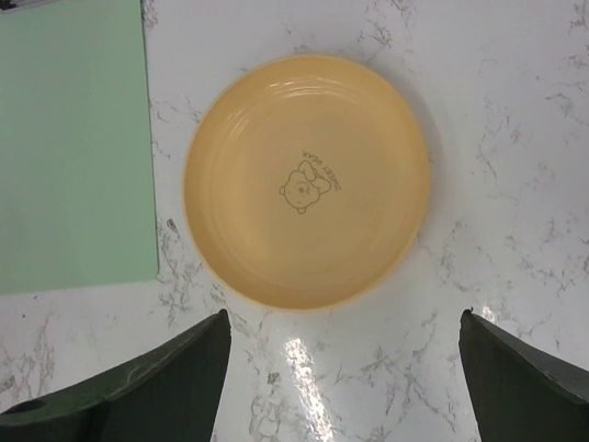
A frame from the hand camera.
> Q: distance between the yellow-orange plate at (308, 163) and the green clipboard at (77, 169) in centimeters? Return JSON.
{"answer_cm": 23.3}
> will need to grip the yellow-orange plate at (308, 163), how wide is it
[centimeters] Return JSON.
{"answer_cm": 19.6}
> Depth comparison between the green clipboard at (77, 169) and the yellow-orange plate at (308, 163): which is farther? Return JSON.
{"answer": "green clipboard"}
